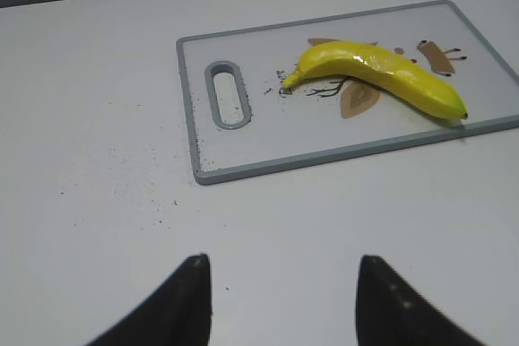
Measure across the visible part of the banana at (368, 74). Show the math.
Real span ~ 15.7 cm
Edge pixels: (298, 61), (455, 90)
Apparent span = sqrt((455 - 298)**2 + (90 - 61)**2) = 160 px
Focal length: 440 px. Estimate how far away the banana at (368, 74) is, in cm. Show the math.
Depth = focal length * real span / apparent span = 440 * 15.7 / 160 = 43.2 cm
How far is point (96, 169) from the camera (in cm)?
41.4
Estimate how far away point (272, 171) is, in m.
0.40
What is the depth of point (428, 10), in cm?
54.8
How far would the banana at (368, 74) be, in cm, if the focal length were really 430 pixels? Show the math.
Depth = focal length * real span / apparent span = 430 * 15.7 / 160 = 42.2 cm
